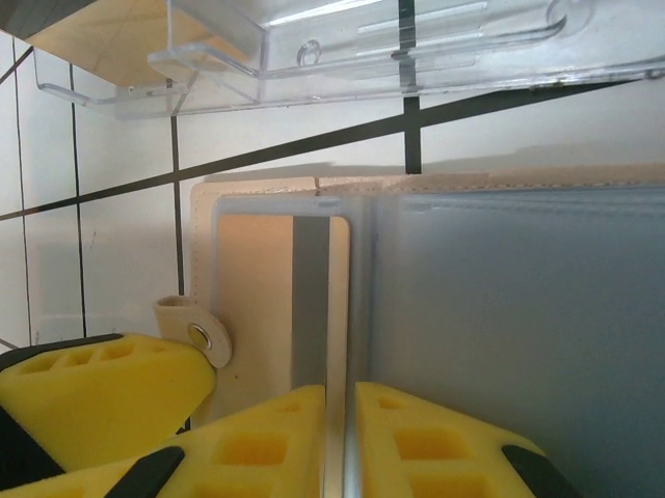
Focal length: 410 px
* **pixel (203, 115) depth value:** 14 centimeters
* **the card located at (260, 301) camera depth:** 12 centimeters
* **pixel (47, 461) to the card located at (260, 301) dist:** 8 centimeters
